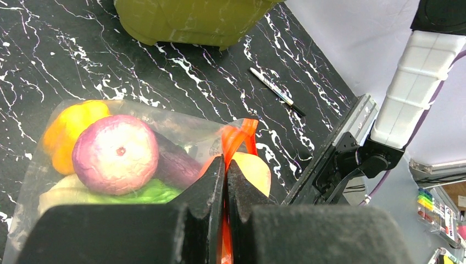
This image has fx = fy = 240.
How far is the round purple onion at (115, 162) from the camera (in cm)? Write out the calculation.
Real size ≈ 7.5 cm
Opposite edges: (115, 115), (115, 194)
Size in the image = 194 − 115 = 79 px
Distance = focal length × real size / size in the image = 240 × 7.5 / 79 = 22.8 cm
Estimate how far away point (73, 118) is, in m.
0.239
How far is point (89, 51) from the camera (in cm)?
35.4
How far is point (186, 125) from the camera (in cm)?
38.4
